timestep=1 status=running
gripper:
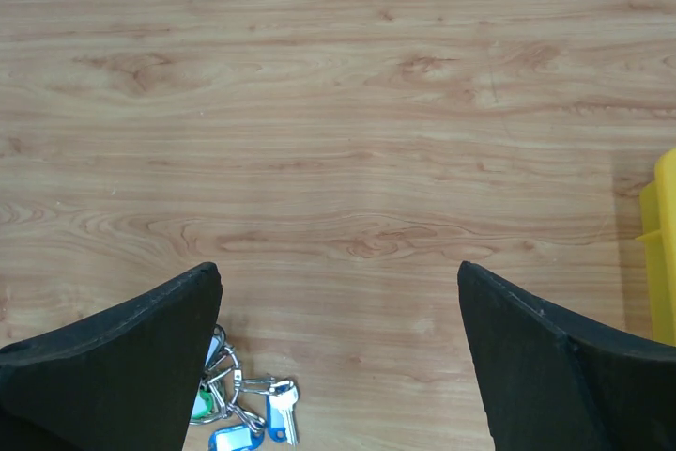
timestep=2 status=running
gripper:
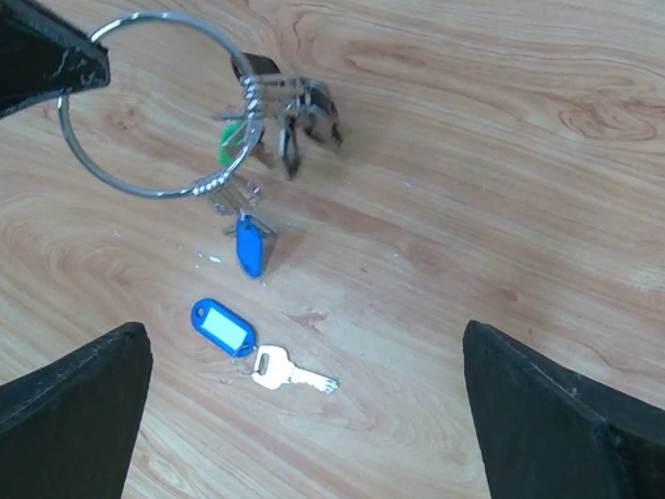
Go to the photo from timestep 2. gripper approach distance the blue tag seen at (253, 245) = 13.8 centimeters.
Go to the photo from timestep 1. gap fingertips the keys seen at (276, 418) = 25.4 centimeters.
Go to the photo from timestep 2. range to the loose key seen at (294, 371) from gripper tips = 18.5 centimeters.
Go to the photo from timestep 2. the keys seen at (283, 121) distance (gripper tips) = 14.4 centimeters.
